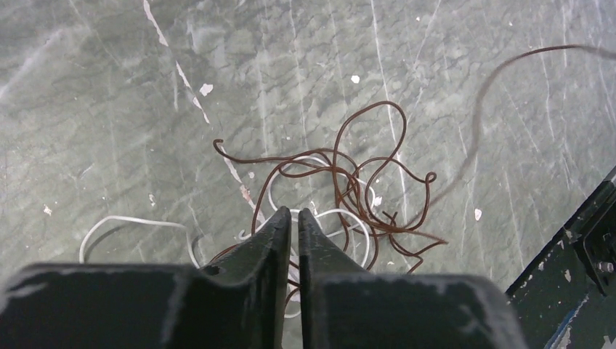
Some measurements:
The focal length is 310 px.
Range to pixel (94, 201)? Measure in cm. 16.3 centimetres.
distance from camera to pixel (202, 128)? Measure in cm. 19.1 centimetres.
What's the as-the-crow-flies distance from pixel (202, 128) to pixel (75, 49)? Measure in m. 0.077 metres.
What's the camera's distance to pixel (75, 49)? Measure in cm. 16.9 centimetres.
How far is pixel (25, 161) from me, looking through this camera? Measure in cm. 15.4 centimetres.
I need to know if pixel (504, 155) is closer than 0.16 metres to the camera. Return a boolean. False
